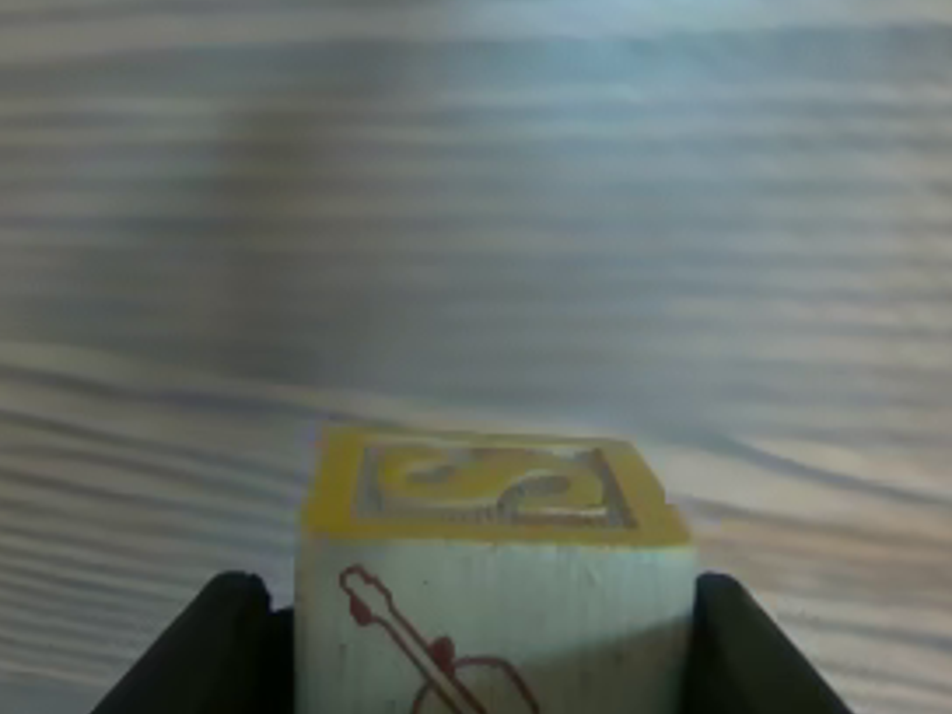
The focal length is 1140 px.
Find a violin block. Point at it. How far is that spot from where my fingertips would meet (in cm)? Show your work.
Where the fingertips would meet: pixel (432, 642), depth ≈ 9.5 cm
Violin block: pixel (498, 558), depth ≈ 8.0 cm
Forward = object depth − fingertip depth = 8.0 − 9.5 = -1.5 cm
Right of the fingertips ≈ 0.5 cm
Down from the fingertips ≈ -1.1 cm
Straight-line distance = √(forward² + right² + down²) = √((-1.5)² + 0.5² + (-1.1)²) = 1.9 cm
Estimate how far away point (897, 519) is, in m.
0.24
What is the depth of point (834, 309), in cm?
23.0
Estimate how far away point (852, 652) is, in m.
0.24
